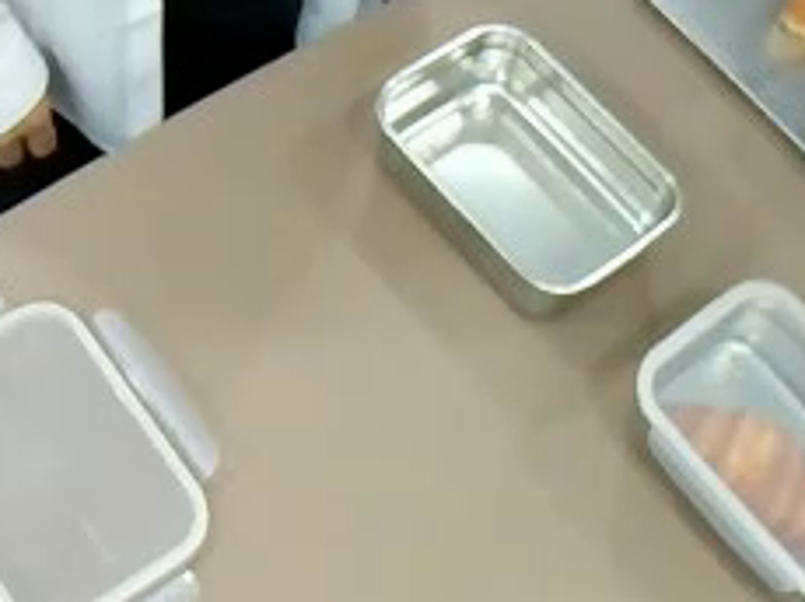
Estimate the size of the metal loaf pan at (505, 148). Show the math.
Actual size: about 18.4 cm
Edge pixels: (426, 57), (617, 267)
Size in pixels = sqrt((617 - 426)^2 + (267 - 57)^2) = 284 px
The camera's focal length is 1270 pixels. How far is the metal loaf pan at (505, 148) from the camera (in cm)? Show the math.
Depth = focal length * actual size / size in pixels = 1270 * 18.4 / 284 = 82.3 cm
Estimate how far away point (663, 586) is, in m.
0.736
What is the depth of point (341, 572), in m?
0.705
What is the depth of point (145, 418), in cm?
71.6
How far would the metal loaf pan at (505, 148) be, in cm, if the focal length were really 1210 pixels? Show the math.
Depth = focal length * actual size / size in pixels = 1210 * 18.4 / 284 = 78.4 cm
